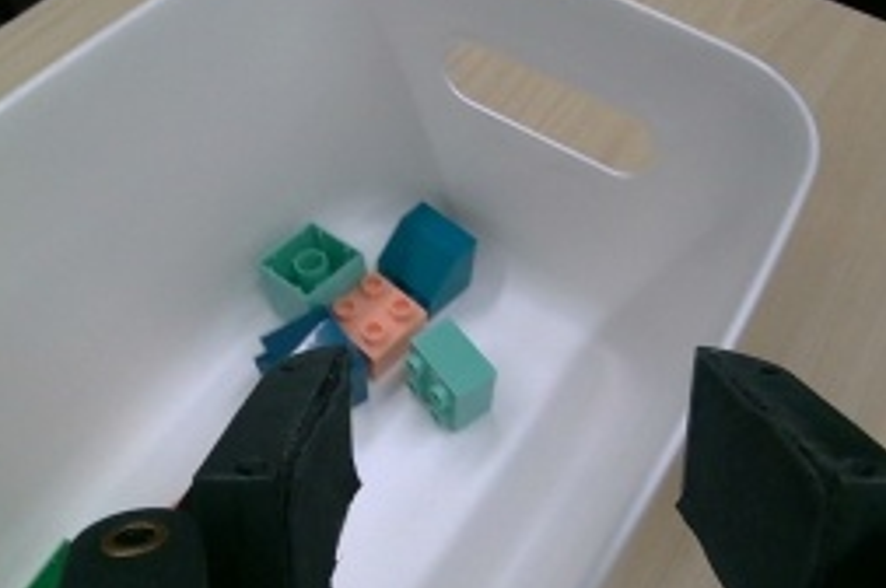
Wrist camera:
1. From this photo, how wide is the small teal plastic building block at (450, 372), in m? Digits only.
0.028
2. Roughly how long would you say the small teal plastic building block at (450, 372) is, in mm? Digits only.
40
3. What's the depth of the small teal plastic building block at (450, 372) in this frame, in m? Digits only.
0.286
